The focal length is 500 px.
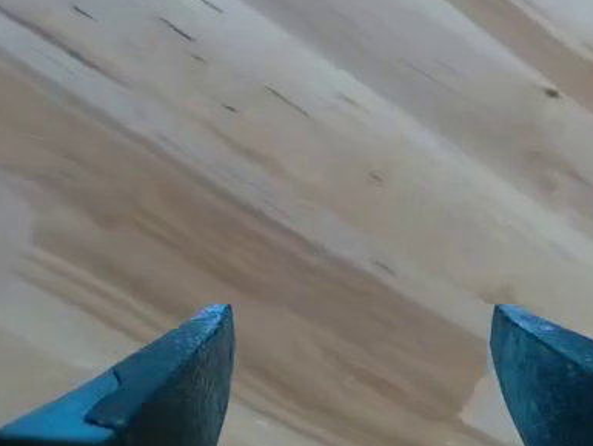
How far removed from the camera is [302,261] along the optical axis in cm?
18.2

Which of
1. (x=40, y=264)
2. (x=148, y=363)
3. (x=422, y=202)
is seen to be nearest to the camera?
(x=148, y=363)

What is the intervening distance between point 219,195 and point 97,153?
4.2 centimetres

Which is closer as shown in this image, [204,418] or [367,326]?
[204,418]

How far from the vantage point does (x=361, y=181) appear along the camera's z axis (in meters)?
0.18

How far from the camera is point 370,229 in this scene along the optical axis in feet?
0.61

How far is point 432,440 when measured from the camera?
0.19 meters

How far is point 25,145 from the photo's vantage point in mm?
165

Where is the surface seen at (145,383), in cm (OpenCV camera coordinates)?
(-2.1, 2.3, 7.1)

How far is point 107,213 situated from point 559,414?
0.14 metres

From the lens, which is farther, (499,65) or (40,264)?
(499,65)

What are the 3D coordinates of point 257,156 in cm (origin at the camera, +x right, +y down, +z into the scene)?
(-1.3, -2.3, 17.8)

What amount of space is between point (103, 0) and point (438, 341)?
169mm

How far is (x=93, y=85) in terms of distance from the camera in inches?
6.62

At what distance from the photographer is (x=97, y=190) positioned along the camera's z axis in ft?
0.56

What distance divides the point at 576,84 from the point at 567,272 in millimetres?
77

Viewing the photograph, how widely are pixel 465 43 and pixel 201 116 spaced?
10.3 centimetres

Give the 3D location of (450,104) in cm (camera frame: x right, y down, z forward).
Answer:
(5.9, -4.5, 18.9)

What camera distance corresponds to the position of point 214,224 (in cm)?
17.6

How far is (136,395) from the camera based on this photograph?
67 mm

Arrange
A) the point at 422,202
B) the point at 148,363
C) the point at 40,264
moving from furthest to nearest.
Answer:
the point at 422,202
the point at 40,264
the point at 148,363

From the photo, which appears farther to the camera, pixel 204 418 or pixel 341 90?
pixel 341 90

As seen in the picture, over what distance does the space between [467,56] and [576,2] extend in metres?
0.05
